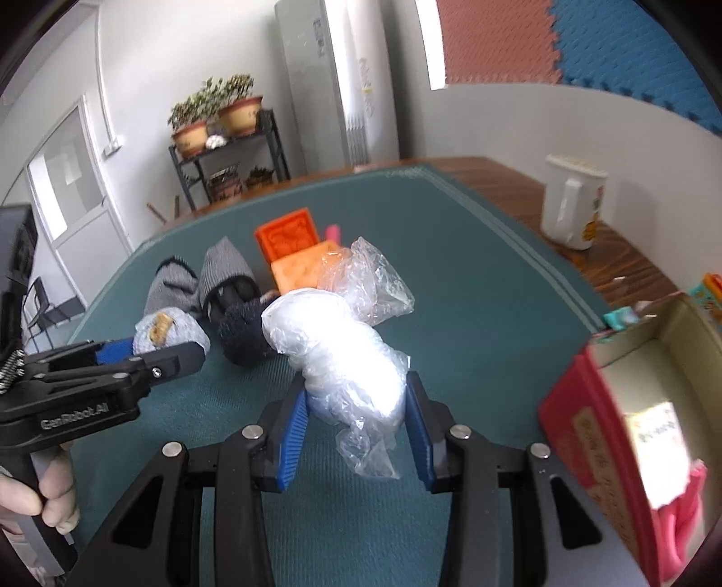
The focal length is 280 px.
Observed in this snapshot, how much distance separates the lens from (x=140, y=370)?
0.10 m

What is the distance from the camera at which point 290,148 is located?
1.50 meters

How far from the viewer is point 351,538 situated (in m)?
0.10

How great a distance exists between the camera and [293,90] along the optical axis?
1118mm

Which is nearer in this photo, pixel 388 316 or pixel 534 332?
pixel 388 316

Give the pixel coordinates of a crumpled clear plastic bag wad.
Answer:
(343, 357)

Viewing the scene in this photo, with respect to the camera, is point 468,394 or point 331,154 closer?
point 468,394

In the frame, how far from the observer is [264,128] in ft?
3.87

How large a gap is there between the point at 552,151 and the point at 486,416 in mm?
546

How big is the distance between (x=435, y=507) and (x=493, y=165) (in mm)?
711

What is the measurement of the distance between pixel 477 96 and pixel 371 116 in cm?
64.4

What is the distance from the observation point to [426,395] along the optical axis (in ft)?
0.32

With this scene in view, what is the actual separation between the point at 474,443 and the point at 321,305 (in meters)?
0.07

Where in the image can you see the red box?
[632, 434]

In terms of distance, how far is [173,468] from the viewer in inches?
2.17

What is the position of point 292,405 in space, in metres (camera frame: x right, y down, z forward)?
(-0.022, 0.034, 0.091)

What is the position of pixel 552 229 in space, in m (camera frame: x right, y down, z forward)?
(0.239, -0.094, 0.262)

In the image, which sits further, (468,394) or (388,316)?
(468,394)

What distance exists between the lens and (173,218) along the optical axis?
1.68 metres

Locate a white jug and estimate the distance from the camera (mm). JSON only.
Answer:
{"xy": [571, 201], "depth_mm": 217}
